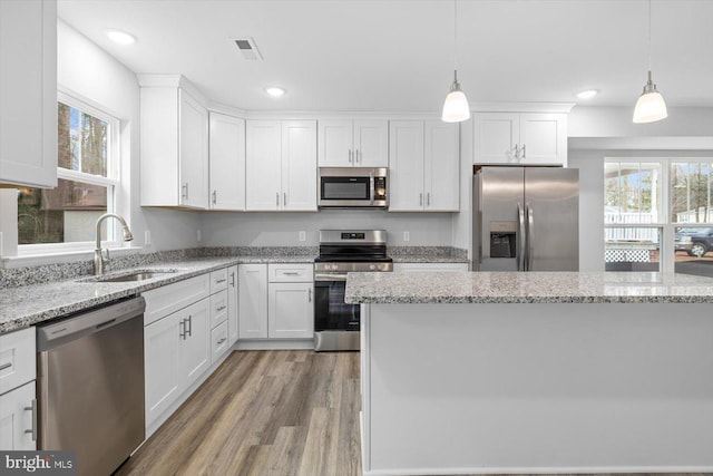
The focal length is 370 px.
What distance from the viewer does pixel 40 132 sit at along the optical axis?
1.52m

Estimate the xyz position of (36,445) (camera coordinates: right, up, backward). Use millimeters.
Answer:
(-1097, -709, -1272)

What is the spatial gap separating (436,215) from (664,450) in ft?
9.26

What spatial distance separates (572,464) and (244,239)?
11.5ft

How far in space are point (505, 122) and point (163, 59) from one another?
3.00m

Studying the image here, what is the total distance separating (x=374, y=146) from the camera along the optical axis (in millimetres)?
3818

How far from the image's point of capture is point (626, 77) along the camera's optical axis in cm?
297

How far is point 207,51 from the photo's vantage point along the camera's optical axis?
100.0 inches

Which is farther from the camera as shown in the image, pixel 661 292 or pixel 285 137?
pixel 285 137

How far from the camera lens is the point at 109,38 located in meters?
2.35

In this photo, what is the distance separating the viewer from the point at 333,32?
2.29 metres

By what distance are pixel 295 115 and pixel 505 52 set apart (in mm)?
2062

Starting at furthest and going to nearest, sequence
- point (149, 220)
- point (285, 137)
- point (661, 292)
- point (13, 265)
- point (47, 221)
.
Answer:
1. point (285, 137)
2. point (149, 220)
3. point (47, 221)
4. point (13, 265)
5. point (661, 292)

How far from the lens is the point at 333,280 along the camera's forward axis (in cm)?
358

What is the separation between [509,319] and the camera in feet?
5.49

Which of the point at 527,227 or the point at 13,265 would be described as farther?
the point at 527,227

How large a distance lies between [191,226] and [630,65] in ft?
13.4

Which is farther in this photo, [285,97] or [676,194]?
[676,194]

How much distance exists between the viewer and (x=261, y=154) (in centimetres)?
381

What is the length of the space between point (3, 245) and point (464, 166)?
351cm

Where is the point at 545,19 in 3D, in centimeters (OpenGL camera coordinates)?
(110, 127, -216)

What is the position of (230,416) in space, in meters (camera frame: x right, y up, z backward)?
(-0.79, -1.11, -2.31)

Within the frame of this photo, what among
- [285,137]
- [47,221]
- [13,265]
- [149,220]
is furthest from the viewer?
[285,137]
